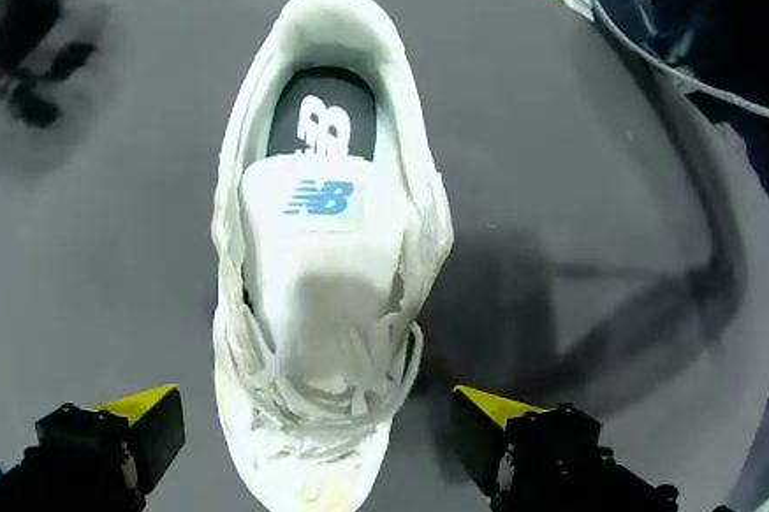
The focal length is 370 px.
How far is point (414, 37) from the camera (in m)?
0.243
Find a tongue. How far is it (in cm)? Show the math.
Pixel: (322, 217)
Endpoints: (324, 157), (324, 389)
Span in pixels = 389 - 157 = 232 px
Real span: about 9.4 cm
Distance = focal length * real span / span in pixels = 370 * 9.4 / 232 = 15.0 cm
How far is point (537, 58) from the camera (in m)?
0.249
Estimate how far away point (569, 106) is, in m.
0.248
